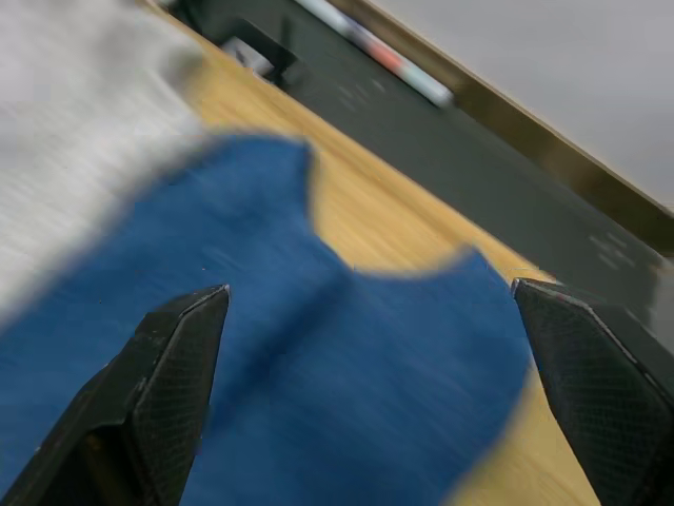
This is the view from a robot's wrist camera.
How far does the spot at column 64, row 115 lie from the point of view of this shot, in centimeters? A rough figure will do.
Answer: 19cm
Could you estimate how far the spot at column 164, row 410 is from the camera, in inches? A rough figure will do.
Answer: 3in
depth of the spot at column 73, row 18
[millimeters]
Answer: 206mm
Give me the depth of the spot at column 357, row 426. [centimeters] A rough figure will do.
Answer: 14cm
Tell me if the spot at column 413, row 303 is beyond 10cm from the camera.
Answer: yes
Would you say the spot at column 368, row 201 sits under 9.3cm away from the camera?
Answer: no
